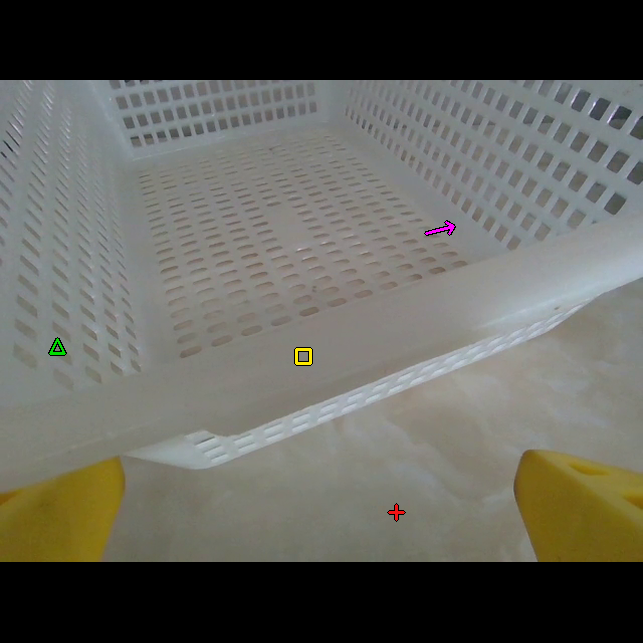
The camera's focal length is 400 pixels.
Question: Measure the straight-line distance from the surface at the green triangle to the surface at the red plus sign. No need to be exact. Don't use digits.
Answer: one hundred thirty-two millimetres

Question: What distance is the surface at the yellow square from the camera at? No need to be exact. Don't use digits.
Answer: seventy-two millimetres

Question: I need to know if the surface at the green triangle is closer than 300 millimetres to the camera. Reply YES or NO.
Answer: YES

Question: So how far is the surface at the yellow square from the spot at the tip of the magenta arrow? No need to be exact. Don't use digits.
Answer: two hundred five millimetres

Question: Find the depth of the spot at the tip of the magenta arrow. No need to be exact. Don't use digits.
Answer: two hundred forty-four millimetres

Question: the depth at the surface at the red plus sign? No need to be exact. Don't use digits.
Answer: one hundred forty-nine millimetres

